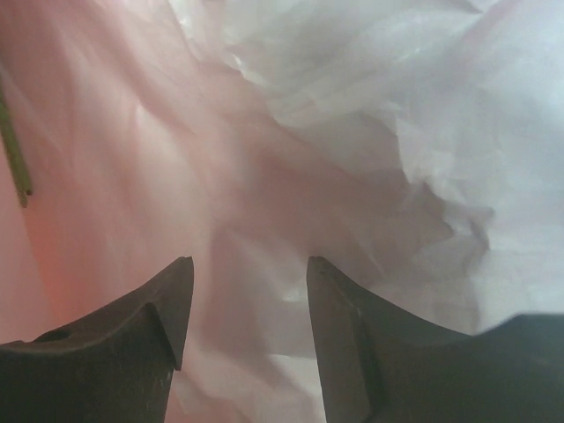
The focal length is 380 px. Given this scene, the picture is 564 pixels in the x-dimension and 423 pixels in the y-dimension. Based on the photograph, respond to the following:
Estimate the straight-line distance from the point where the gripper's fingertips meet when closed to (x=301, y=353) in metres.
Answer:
0.061

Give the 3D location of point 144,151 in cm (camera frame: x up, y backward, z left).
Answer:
(2.6, -16.2, 5.9)

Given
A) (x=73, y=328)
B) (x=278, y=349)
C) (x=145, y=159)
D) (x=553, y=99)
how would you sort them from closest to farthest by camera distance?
(x=73, y=328) < (x=553, y=99) < (x=145, y=159) < (x=278, y=349)

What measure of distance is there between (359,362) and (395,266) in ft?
0.257

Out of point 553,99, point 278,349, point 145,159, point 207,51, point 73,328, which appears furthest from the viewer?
point 278,349

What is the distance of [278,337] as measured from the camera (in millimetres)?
182

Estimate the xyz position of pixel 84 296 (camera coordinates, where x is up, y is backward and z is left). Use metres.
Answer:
(-0.052, -0.224, 0.121)

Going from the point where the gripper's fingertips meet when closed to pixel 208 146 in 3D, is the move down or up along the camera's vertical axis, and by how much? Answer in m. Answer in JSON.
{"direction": "up", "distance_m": 0.046}

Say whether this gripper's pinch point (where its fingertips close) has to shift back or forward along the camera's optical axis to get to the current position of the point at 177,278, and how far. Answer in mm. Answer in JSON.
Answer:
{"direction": "back", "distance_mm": 30}

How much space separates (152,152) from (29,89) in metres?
0.066

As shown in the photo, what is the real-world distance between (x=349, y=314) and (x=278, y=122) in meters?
0.074

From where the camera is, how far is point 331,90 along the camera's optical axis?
0.413 ft

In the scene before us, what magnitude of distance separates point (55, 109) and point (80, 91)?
0.019m

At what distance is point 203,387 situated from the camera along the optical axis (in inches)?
8.56

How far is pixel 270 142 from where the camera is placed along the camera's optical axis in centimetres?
14.0

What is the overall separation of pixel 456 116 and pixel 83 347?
116 millimetres

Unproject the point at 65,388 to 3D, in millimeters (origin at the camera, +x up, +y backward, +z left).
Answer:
(-24, -49, 29)

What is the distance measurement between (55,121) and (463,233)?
0.177 m

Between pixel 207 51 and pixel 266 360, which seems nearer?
pixel 207 51

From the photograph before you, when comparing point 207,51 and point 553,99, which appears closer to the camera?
point 553,99

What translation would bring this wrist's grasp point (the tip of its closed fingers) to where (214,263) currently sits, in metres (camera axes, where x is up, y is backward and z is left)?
(-0.004, -0.030, 0.019)

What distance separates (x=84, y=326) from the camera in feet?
0.254

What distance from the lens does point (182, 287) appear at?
4.95 inches

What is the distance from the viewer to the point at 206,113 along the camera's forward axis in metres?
0.144

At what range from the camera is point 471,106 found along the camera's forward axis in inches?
4.63

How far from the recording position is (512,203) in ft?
0.422

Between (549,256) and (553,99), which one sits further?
(549,256)
